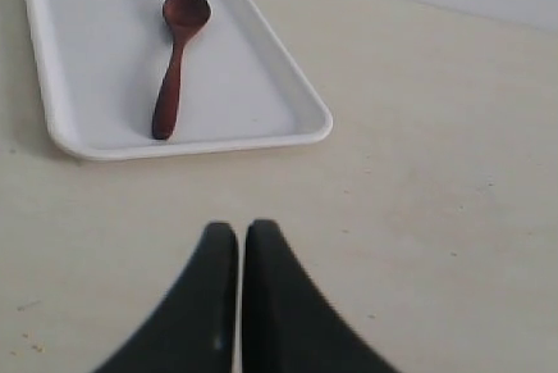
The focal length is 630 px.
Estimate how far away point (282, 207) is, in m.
0.385
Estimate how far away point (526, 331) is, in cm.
34.7
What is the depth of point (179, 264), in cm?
33.4
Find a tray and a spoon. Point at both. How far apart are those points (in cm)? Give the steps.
Tray: at (100, 35), depth ≈ 49.5 cm
Spoon: at (186, 9), depth ≈ 52.0 cm
Gap in the image plane ≈ 6.9 cm
Depth gap = 52.0 − 49.5 = 2.5 cm
Total distance = √(gap in the image plane² + depth gap²) = √(6.9² + 2.5²) = 7.3 cm
